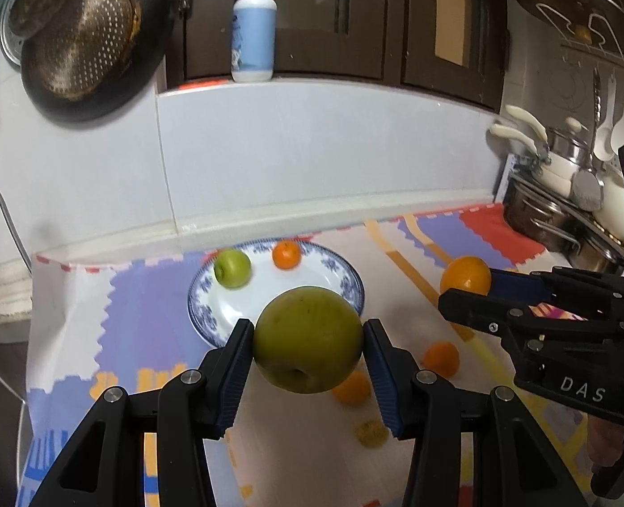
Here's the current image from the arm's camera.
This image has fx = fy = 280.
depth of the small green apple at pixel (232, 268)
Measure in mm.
About 325 mm.

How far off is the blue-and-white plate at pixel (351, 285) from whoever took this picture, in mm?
That's 350 mm.

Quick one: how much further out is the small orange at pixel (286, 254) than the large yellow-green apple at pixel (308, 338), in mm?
It's 270 mm farther away.

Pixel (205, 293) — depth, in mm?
I'd estimate 325 mm.

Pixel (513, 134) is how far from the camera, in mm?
Looks like 434 mm.

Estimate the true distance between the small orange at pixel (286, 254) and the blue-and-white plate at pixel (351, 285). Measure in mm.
About 95 mm.

